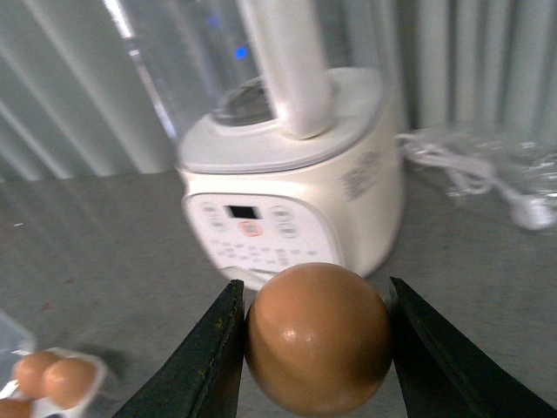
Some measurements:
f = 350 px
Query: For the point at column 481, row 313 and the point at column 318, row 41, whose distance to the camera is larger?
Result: point at column 481, row 313
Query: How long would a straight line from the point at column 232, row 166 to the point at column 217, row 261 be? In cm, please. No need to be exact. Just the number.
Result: 13
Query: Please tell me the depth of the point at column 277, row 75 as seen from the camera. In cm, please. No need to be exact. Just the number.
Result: 25
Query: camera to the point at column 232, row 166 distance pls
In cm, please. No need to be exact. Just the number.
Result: 27
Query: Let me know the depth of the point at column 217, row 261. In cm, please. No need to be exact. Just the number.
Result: 36
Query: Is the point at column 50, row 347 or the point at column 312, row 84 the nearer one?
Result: point at column 312, row 84
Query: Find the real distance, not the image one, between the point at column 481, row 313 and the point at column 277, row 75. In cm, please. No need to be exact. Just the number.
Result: 26
